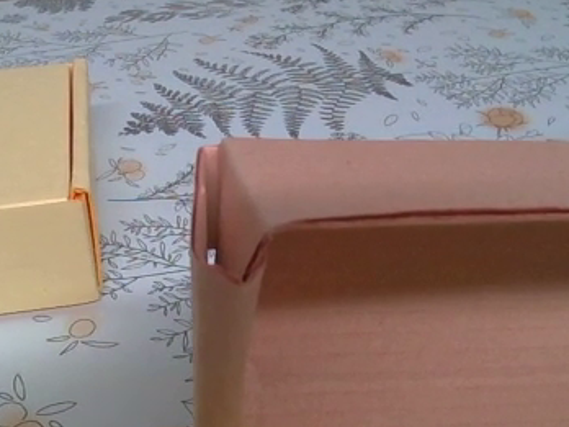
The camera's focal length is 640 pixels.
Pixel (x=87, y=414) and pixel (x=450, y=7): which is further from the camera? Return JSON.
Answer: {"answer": "pixel (x=450, y=7)"}
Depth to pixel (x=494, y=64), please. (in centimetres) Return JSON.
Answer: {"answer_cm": 37.7}
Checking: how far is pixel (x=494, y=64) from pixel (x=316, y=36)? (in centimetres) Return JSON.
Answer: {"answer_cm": 10.3}
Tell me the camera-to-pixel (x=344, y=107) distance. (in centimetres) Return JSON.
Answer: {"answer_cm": 32.9}
